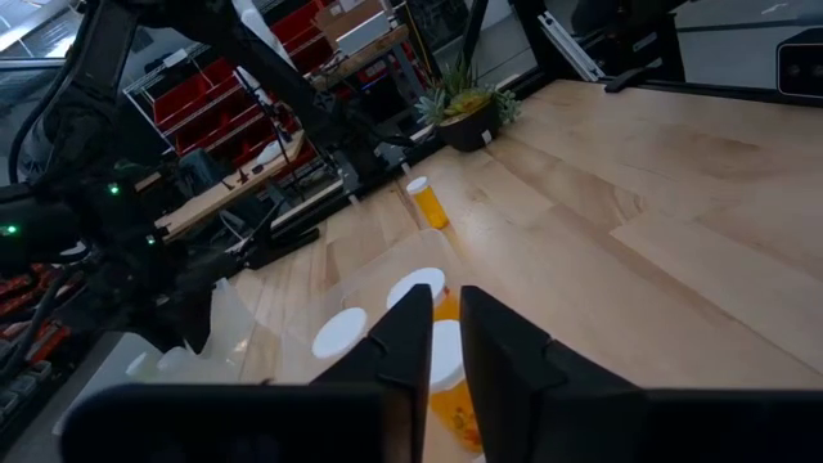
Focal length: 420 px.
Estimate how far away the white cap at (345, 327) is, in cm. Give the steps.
Physical span ≈ 4.5 cm
Endpoints: (316, 357), (363, 310)
Span in the image = sqrt((363 - 316)^2 + (357 - 310)^2) = 66 px
Depth = focal length * physical span / span in the image = 420 * 4.5 / 66 = 28.6 cm
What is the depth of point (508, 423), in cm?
7.1
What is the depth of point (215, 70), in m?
3.467
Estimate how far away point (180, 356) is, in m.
0.428
